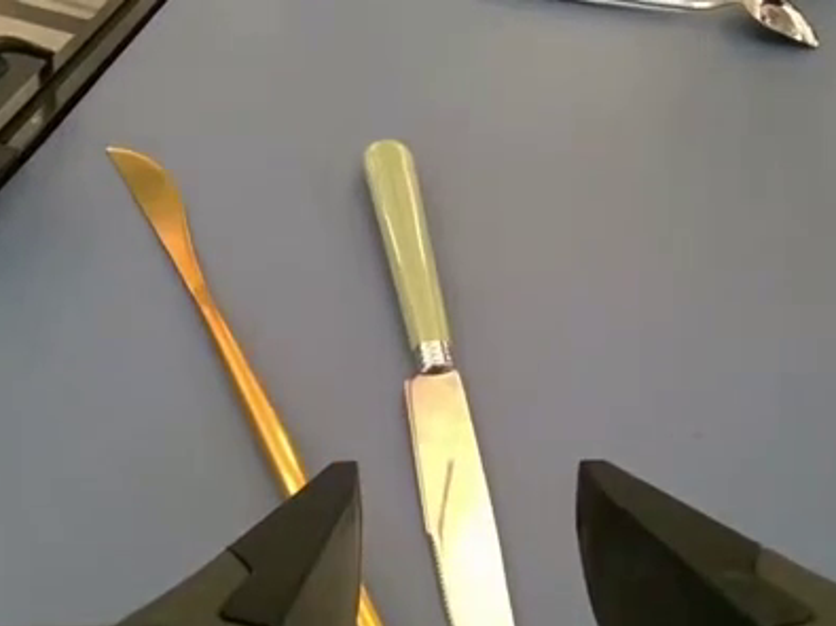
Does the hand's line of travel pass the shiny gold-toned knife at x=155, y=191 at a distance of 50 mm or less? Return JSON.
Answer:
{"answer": false}
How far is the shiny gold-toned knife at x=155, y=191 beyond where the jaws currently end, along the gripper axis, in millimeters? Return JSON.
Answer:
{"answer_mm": 167}
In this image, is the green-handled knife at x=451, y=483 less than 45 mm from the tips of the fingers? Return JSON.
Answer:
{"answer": false}
